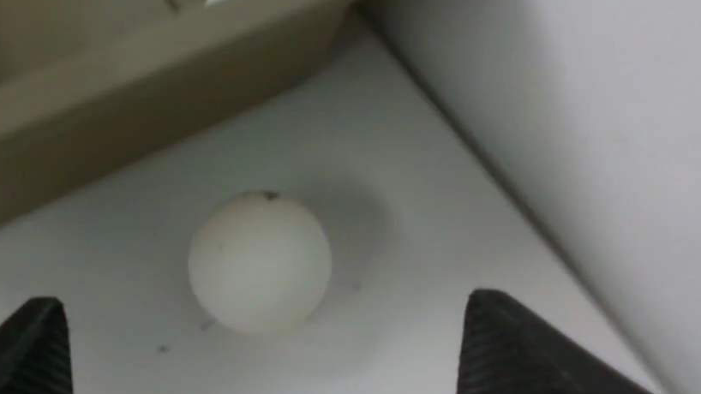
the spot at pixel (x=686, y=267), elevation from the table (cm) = 3
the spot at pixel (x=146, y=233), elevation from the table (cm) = 0
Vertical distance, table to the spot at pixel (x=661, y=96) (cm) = 7
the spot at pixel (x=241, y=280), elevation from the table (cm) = 3
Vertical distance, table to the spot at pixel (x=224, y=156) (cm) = 0
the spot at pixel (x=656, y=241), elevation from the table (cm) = 3
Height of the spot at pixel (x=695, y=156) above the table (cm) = 7
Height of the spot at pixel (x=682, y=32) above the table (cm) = 9
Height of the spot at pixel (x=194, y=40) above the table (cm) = 9
